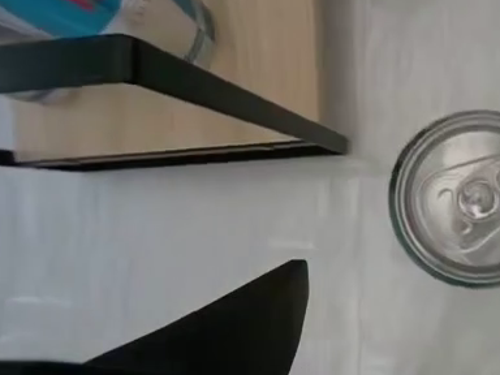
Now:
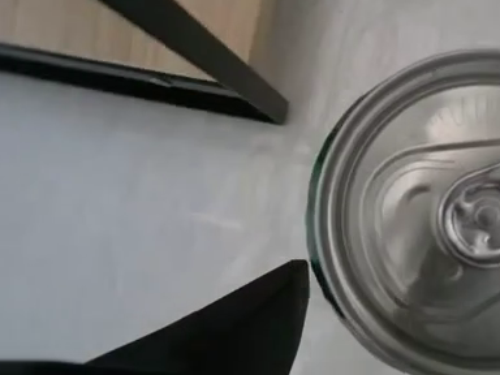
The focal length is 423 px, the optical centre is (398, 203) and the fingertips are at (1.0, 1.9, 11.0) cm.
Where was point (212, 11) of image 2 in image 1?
[288, 94]
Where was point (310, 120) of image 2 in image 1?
[364, 145]
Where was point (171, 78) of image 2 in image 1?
[272, 144]
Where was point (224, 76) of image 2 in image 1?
[311, 137]
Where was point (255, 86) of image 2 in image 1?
[326, 136]
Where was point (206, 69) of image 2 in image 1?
[296, 135]
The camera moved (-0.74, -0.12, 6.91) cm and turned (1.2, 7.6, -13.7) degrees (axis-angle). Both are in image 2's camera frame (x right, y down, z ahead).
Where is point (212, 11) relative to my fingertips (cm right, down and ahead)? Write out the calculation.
Same point in image 1: (288, 94)
Lens distortion: small
With the camera's turn undone = (288, 94) rotated by (-1.2, -7.6, 13.7) degrees = (257, 69)
Parallax in y = 69 - 11 = 58 px
Pixels from centre = 69 - 203 = -134 px
Depth = (focal length * move down - pixels from centre * move ahead) / parallax = (423 * (-0.12) - (-134) * 6.91) / 58 = (-50.76 - (-925.94)) / 58 = 875.18 / 58 = 15.1 cm
Right of the camera = (x - centre x) * depth / focal length = (212 - 398) * 15.1 / 423 = -6.6 cm
Down from the camera = (y - centre y) * depth / focal length = (11 - 203) * 15.1 / 423 = -6.9 cm
Offset = (right, down, depth) - fingertips = (-6.6, -6.9, 15.1) - (1.0, 1.9, 11.0) = (-7.6, -8.8, 4.1) cm
Is that point where the fingertips would close? no
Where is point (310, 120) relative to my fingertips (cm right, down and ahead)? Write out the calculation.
Same point in image 1: (364, 145)
Lens distortion: small
With the camera's turn undone = (364, 145) rotated by (-1.2, -7.6, 13.7) degrees = (321, 140)
Parallax in y = 140 - 120 = 20 px
Pixels from centre = 140 - 203 = -63 px
Depth = (focal length * move down - pixels from centre * move ahead) / parallax = (423 * (-0.12) - (-63) * 6.91) / 20 = (-50.76 - (-435.33)) / 20 = 384.57 / 20 = 19.2 cm
Right of the camera = (x - centre x) * depth / focal length = (310 - 398) * 19.2 / 423 = -4.0 cm
Down from the camera = (y - centre y) * depth / focal length = (120 - 203) * 19.2 / 423 = -3.8 cm
Offset = (right, down, depth) - fingertips = (-4.0, -3.8, 19.2) - (1.0, 1.9, 11.0) = (-5.0, -5.7, 8.2) cm
Is that point where the fingertips would close? no
